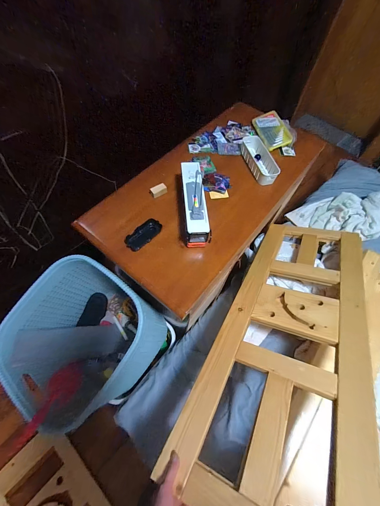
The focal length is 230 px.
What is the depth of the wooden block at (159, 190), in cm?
73.3
